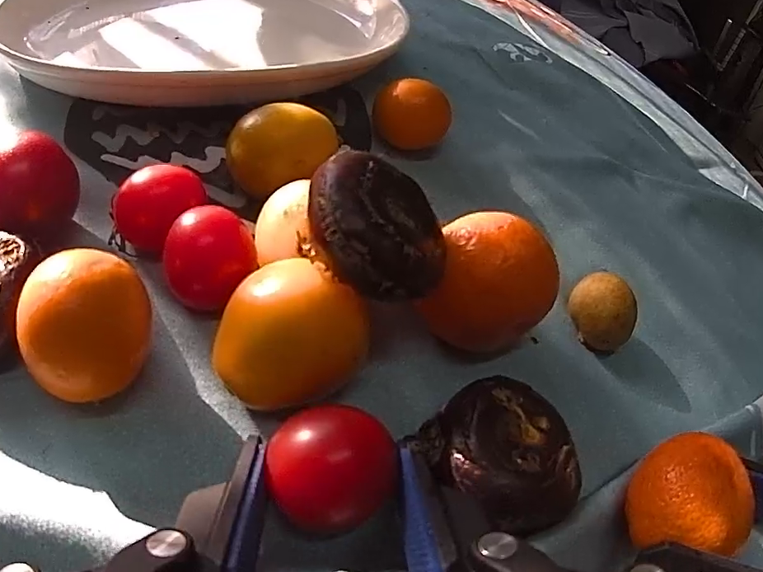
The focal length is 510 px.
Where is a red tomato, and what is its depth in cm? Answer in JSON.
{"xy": [331, 461], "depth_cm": 10.5}
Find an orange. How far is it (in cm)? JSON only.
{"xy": [84, 305], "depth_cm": 11.1}
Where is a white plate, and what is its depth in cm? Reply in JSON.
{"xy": [189, 22], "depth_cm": 27.6}
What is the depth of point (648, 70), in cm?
80.8
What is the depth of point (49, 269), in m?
0.112
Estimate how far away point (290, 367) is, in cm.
12.1
